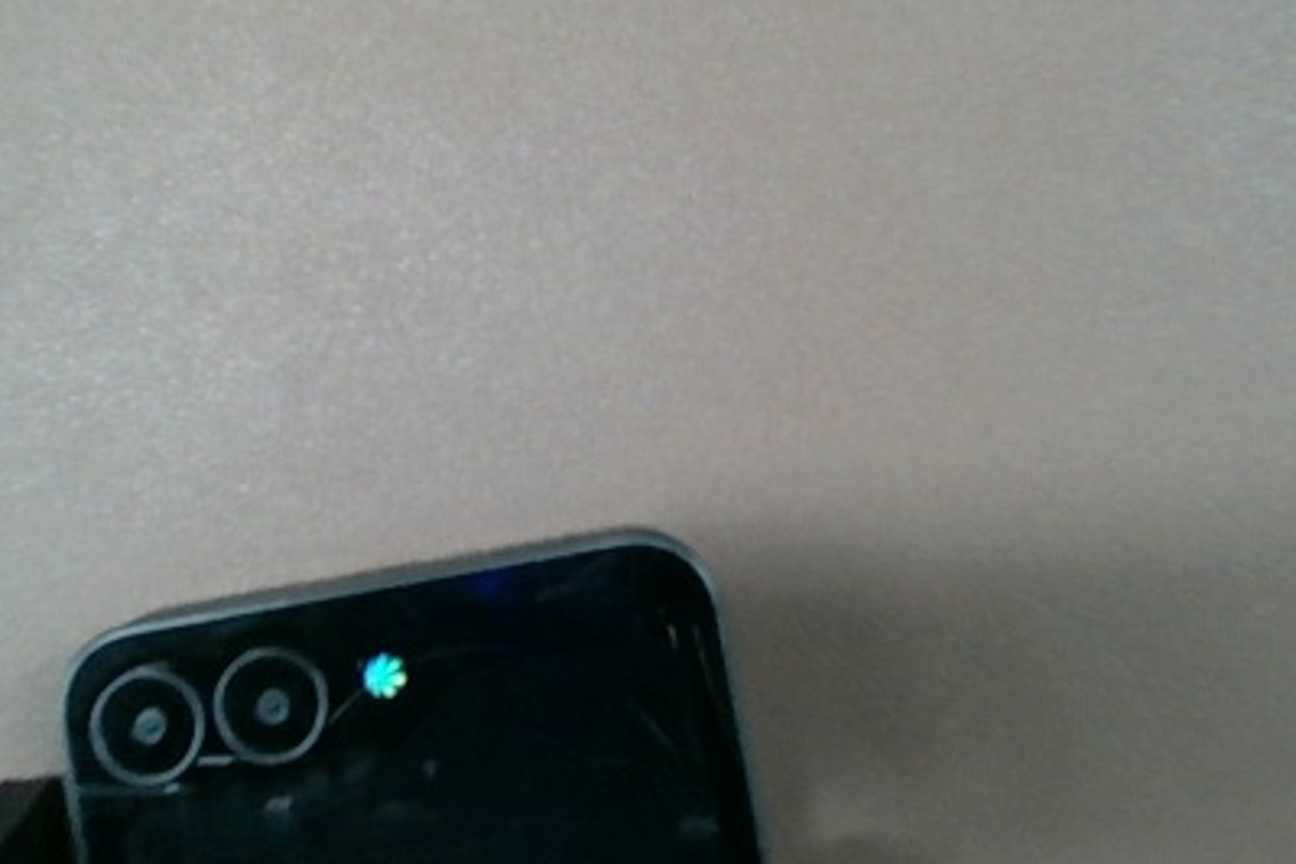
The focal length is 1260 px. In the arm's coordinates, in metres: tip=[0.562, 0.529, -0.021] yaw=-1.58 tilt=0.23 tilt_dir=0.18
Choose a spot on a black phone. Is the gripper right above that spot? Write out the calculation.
Black phone: pixel (417, 842)
Spot straight below the gripper: (448, 816)
Error right in the picture ≈ -0.001 m
Error up in the picture ≈ 0.004 m
Picture right, in the arm's axes = (cos(yaw), sin(yaw)) = (cos(-1.58), sin(-1.58)) = (-0.009, -1.000)
Picture up, in the arm's axes = (-sin(yaw), cos(yaw)) = (1.000, -0.009)
Move = error right * picture right + error up * picture up = -0.001 * (-0.009, -1.000) + 0.004 * (1.000, -0.009) = (0.004, 0.001) m
Target = tip + move = (0.562, 0.529) + (0.004, 0.001) = (0.566, 0.530) m
Distance to move = sqrt(0.004^2 + 0.001^2) = 0.004 m
Lined up (within 0.02 m)? 0.004 < 0.02, so yes
